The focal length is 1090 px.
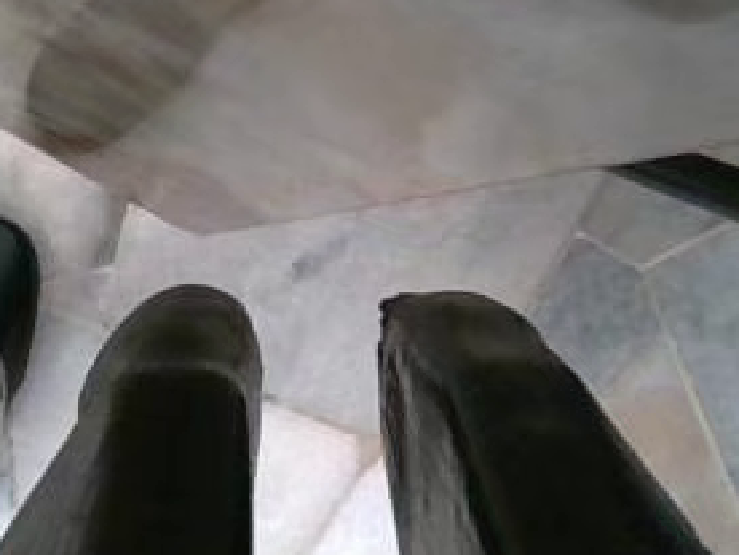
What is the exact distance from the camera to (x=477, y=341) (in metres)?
0.08

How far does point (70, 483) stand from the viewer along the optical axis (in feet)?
0.23

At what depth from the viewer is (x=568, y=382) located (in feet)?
0.26

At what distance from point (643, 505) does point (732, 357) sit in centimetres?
66.6

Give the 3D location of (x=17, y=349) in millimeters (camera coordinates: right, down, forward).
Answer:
(-197, 40, 591)

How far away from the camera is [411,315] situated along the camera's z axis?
0.306 feet

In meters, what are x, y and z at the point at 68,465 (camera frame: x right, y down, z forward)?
(-0.020, 0.013, 0.072)

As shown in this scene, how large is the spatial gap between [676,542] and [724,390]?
0.67m

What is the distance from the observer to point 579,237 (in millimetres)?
669

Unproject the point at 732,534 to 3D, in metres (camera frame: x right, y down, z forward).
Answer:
(0.228, 0.162, 0.711)

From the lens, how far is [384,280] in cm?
64.5

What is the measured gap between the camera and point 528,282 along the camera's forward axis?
0.66m

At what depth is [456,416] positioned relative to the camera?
0.07 m

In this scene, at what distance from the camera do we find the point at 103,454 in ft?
0.23
